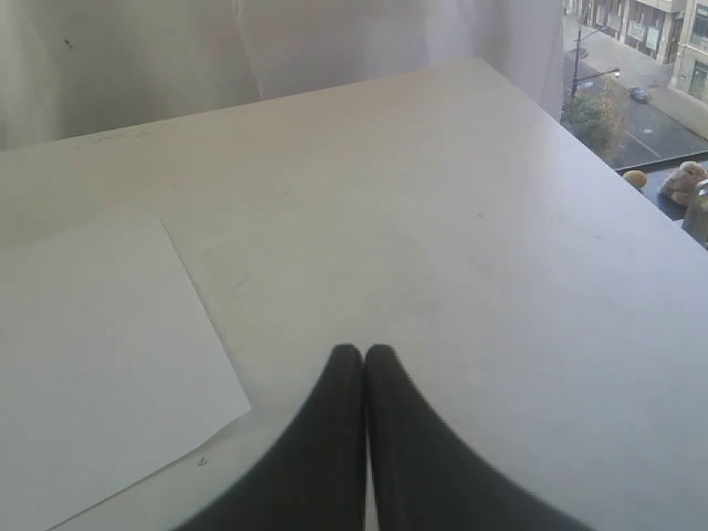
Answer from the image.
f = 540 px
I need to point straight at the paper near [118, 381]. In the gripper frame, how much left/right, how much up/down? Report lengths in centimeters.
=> 14.2 to the left, 12.3 down
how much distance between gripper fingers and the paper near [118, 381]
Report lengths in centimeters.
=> 26.4
